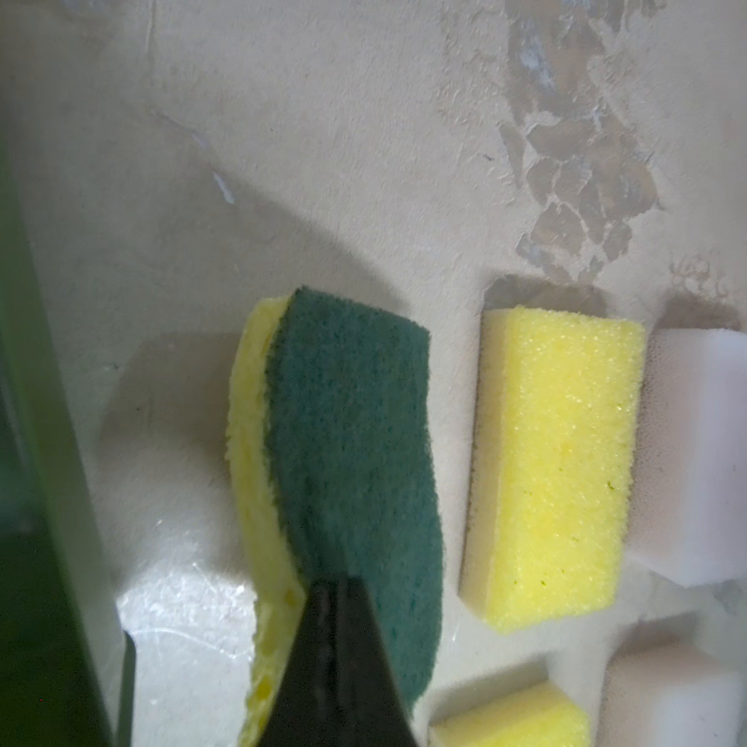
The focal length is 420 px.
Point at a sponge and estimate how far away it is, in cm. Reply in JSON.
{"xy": [560, 364], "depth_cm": 15.9}
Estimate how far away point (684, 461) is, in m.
0.20
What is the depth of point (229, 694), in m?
0.14
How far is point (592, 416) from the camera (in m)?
0.17
